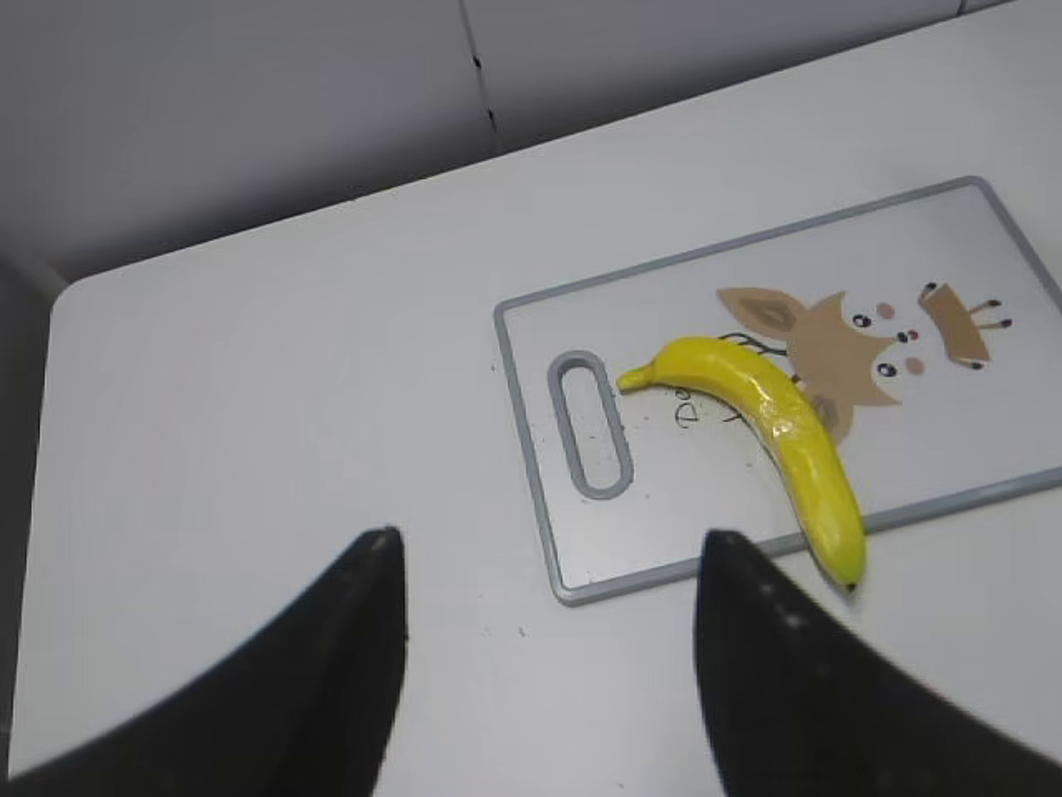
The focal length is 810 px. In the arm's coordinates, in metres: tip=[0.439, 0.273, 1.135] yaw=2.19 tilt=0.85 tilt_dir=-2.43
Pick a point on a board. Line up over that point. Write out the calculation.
Board: at (573, 550)
Where the gripper would land: (614, 750)
Gap right in the image: about -0.021 m
Gap up in the image: about 0.112 m
Image right, in the arm's axes = (cos(yaw), sin(yaw)) = (cos(2.19), sin(2.19)) = (-0.580, 0.814)
Image up, in the arm's axes = (-sin(yaw), cos(yaw)) = (-0.814, -0.580)
Move = gap right * image right + gap up * image up = -0.021 * (-0.580, 0.814) + 0.112 * (-0.814, -0.580) = (-0.079, -0.082) m
Goal = tip + move = (0.439, 0.273) + (-0.079, -0.082) = (0.360, 0.191) m
Distance to move = sqrt((-0.079)^2 + (-0.082)^2) = 0.114 m
Lined up before the move (within 0.02 m)? 0.114 >= 0.02, so no
